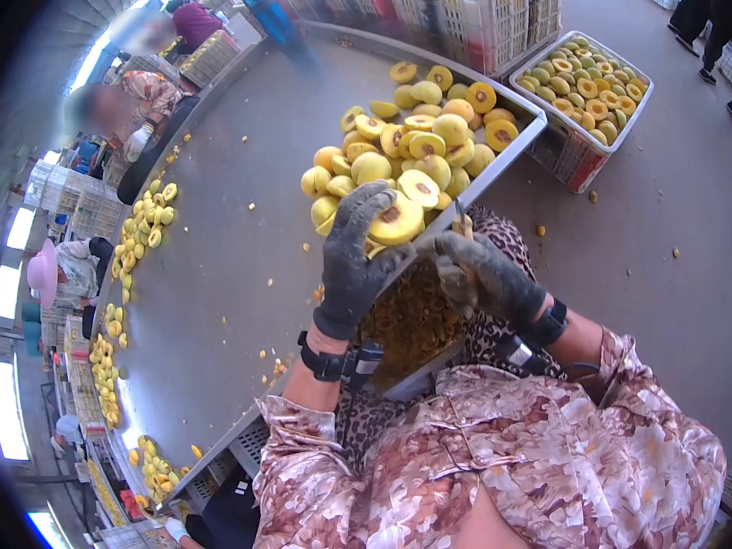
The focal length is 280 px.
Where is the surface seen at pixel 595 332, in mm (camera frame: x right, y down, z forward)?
(273, 70, 249)

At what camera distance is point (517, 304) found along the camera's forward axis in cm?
28.3

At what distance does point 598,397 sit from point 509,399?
149 mm

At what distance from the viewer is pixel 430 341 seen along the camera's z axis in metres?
0.700

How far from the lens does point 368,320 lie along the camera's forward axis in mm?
771

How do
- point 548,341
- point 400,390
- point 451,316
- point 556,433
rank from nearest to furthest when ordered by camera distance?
1. point 556,433
2. point 548,341
3. point 400,390
4. point 451,316

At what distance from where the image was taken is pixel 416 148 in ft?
1.395

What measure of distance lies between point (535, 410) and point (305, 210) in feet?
1.801

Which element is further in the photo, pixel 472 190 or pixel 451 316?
pixel 451 316

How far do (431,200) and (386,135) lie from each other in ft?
0.559

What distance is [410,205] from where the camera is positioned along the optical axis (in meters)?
0.303

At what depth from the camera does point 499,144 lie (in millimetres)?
439

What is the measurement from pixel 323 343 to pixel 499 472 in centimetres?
22.4

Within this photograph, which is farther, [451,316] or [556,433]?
[451,316]

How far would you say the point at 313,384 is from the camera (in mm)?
314

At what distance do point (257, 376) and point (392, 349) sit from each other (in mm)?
353

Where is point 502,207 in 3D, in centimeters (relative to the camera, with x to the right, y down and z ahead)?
(45.1, -22.7, 84.5)

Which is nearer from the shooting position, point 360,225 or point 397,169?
point 360,225

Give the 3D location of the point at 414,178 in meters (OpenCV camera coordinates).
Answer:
(0.070, -0.142, 0.393)

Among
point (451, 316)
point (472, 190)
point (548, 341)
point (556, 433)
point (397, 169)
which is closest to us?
point (556, 433)

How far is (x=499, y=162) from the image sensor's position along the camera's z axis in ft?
1.324

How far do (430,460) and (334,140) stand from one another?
66.5cm

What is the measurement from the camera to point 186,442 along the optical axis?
2.173 ft
